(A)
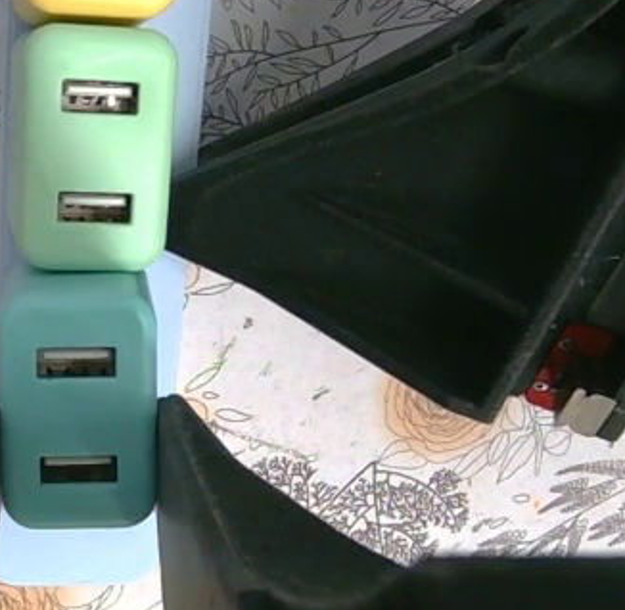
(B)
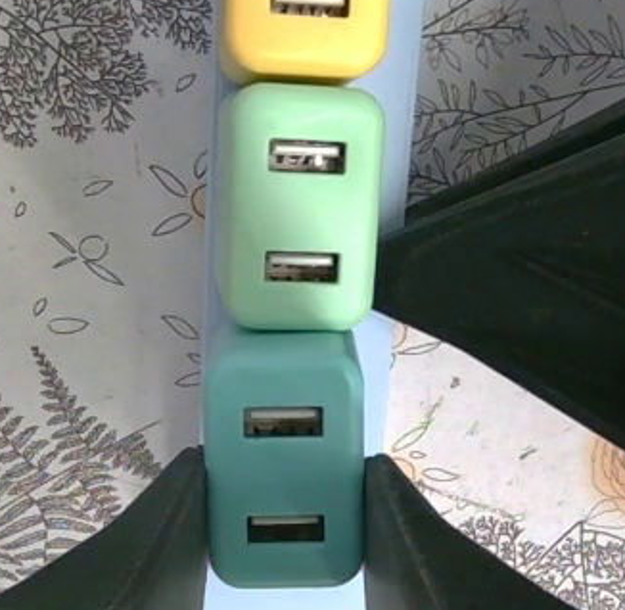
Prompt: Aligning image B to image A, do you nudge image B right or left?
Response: left

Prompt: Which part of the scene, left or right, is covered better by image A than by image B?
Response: right

